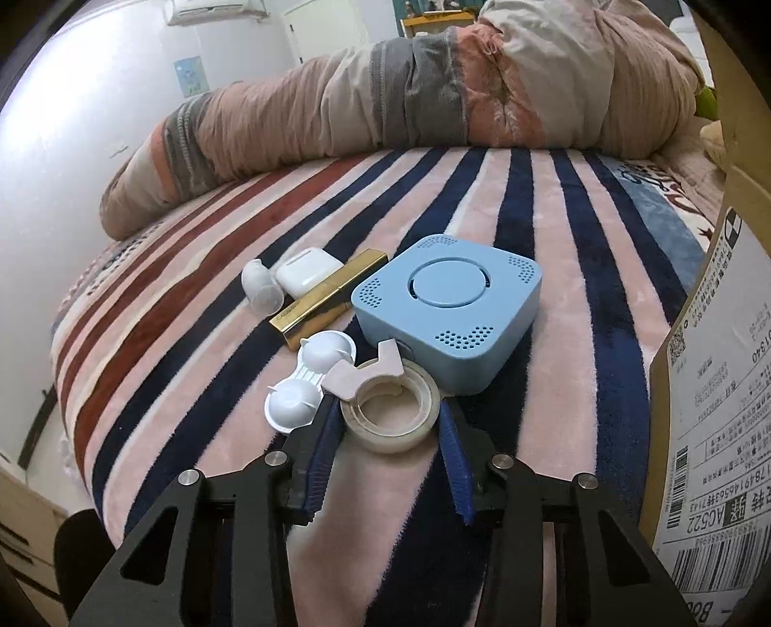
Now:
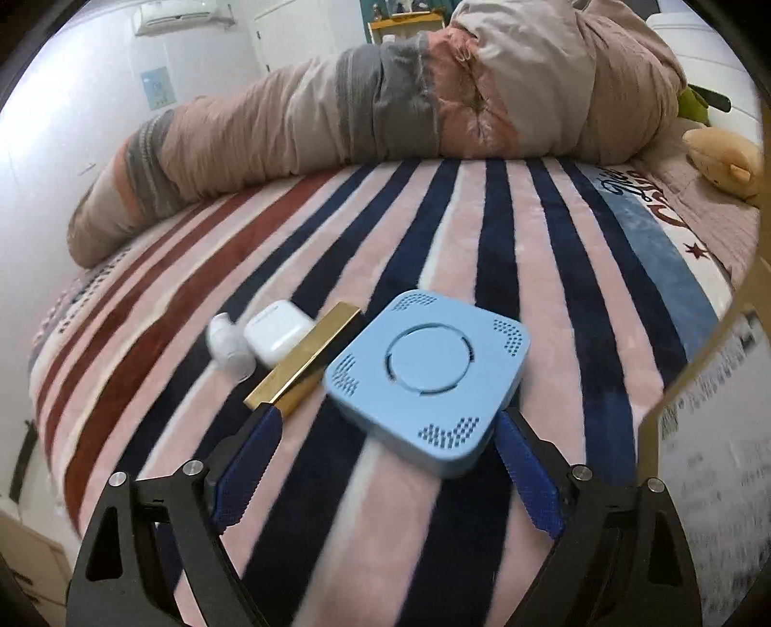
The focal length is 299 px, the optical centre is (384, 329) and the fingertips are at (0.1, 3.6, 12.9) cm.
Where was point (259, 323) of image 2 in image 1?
[292, 264]
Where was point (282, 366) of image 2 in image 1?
[310, 295]
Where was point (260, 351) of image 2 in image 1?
[291, 287]
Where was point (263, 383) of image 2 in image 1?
[290, 307]
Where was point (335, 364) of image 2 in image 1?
[361, 286]
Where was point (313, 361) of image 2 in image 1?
[340, 290]
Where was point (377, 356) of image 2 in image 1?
[400, 281]
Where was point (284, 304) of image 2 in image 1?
[316, 249]
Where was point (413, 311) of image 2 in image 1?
[436, 249]
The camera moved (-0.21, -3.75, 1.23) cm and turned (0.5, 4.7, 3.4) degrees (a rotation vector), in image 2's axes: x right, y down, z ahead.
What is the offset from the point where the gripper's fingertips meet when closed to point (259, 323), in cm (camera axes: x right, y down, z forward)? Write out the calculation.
Same point in image 1: (292, 264)
Lens distortion: small
With the camera's turn undone = (292, 264) rotated by (-0.5, -4.7, -3.4) degrees = (261, 271)
Disparity in y = 271 - 323 = -52 px
Pixels from centre = 271 - 329 = -58 px
Depth = (focal length * move down - pixels from centre * move ahead) / disparity = (299 * (-3.75) - (-58) * 1.23) / (-52) = (-1121.25 - (-71.34)) / (-52) = -1049.91 / (-52) = 20.2 cm
Right of the camera ~ -9.0 cm
Down from the camera ~ -0.4 cm
From the fingertips = (right, down, depth) - fingertips = (-9.0, -0.4, 20.2) - (0.1, 3.6, 12.9) = (-9.1, -4.0, 7.3) cm
Would closing now pinch that exact spot? no
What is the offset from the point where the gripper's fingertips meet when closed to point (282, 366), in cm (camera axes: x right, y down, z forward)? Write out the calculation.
Same point in image 1: (310, 295)
Lens distortion: small
With the camera's turn undone = (310, 295) rotated by (-0.5, -4.7, -3.4) degrees = (282, 302)
Disparity in y = 302 - 366 = -64 px
Pixels from centre = 302 - 329 = -27 px
Depth = (focal length * move down - pixels from centre * move ahead) / disparity = (299 * (-3.75) - (-27) * 1.23) / (-64) = (-1121.25 - (-33.21)) / (-64) = -1088.04 / (-64) = 17.0 cm
Right of the camera ~ -6.1 cm
Down from the camera ~ 2.2 cm
From the fingertips = (right, down, depth) - fingertips = (-6.1, 2.2, 17.0) - (0.1, 3.6, 12.9) = (-6.2, -1.4, 4.1) cm
Would closing now pinch that exact spot? no
